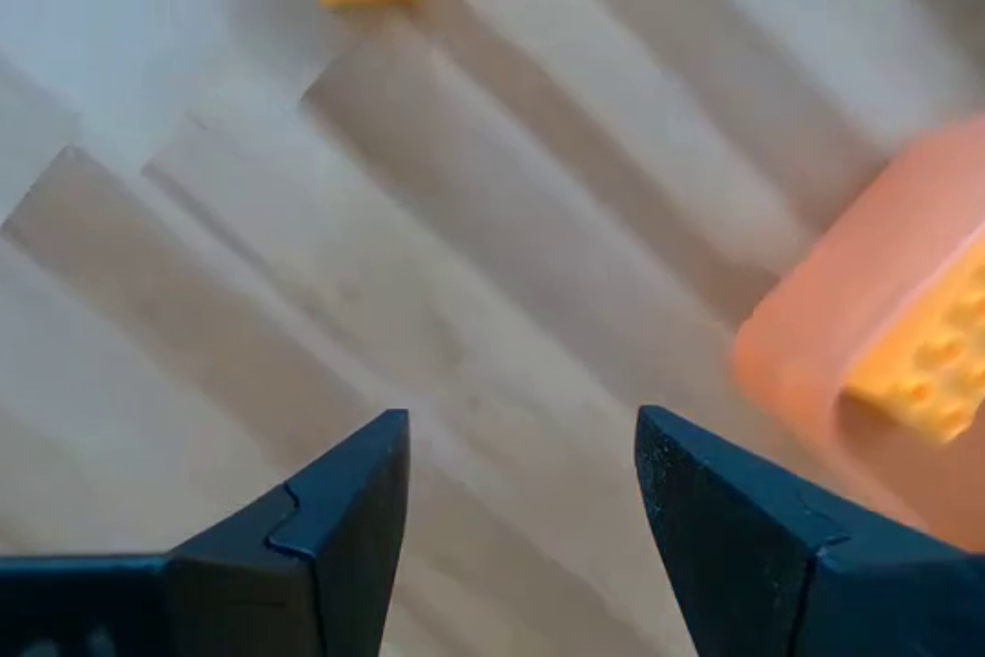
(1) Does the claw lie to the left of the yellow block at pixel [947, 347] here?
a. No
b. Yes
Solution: b
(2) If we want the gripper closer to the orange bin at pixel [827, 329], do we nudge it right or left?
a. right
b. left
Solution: a
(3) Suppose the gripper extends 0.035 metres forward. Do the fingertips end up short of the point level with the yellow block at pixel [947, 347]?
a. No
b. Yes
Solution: b
